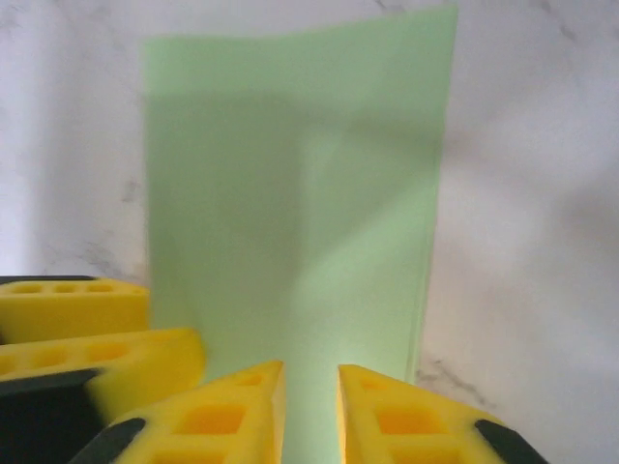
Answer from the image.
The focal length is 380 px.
How much up-down offset separates the thin pale green paper sheet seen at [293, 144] from the TCP's approach line in the tool frame? Write numbers in words. Up two inches
